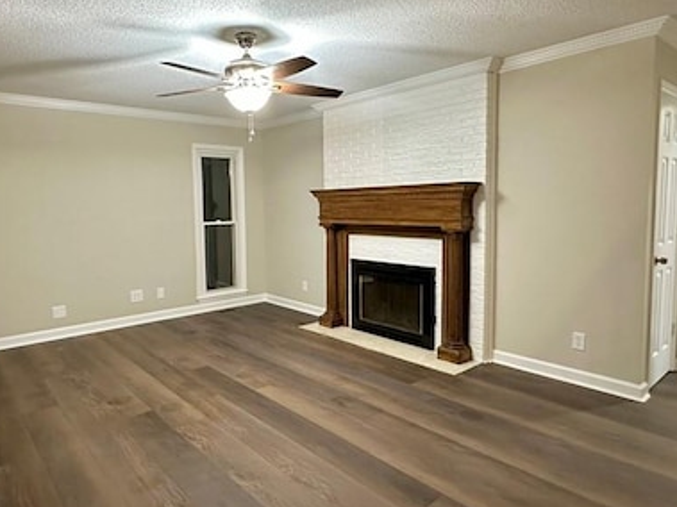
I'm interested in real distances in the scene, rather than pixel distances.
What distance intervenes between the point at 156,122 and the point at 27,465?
3827 mm

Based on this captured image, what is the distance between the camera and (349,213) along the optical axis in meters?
4.93

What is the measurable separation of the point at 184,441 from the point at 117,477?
0.44 metres

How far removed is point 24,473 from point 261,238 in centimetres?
431

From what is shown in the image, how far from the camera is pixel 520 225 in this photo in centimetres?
392

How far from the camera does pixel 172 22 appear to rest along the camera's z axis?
2685mm

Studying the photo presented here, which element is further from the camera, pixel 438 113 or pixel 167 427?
pixel 438 113

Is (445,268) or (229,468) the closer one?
(229,468)

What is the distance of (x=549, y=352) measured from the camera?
3842 mm

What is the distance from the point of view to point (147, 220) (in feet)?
17.1

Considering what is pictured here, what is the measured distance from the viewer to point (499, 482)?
2.44 meters

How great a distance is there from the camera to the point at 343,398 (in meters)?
3.36

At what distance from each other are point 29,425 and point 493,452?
8.96 feet

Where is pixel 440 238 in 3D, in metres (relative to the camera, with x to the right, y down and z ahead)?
(0.86, -0.14, 4.32)

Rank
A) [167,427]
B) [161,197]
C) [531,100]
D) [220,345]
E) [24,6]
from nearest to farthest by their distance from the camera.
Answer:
[24,6] < [167,427] < [531,100] < [220,345] < [161,197]

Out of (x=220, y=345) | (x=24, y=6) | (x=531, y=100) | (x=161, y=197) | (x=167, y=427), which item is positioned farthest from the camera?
(x=161, y=197)

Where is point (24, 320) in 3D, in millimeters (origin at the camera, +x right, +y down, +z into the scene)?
(-3044, 646, 4381)

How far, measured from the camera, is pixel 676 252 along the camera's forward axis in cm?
385

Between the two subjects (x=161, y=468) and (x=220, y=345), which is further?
(x=220, y=345)

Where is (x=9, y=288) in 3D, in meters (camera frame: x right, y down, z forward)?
(-3.12, 0.33, 4.27)

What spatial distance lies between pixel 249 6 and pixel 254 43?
550mm

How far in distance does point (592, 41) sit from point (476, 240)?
1.61 meters

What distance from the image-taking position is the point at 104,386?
11.4ft
